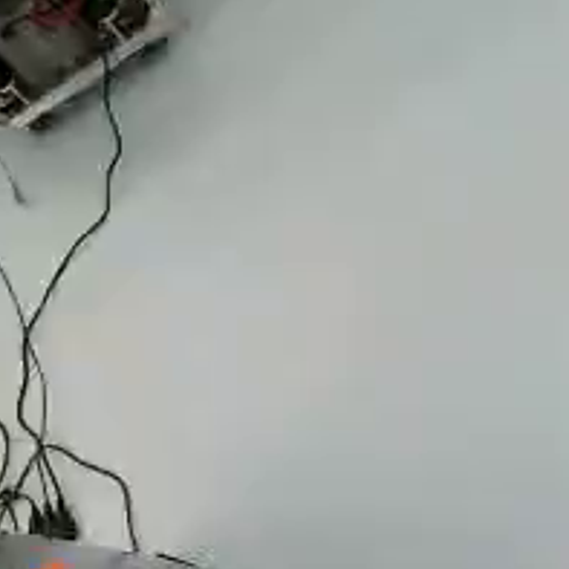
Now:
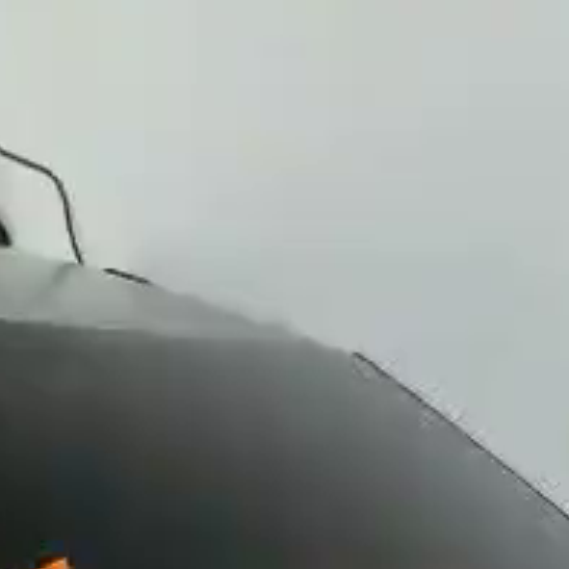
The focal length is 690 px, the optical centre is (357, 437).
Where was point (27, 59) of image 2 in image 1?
[108, 392]
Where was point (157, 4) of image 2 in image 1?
[212, 352]
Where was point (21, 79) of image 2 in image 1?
[102, 407]
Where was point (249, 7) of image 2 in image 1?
[282, 353]
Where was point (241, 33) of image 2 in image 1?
[275, 371]
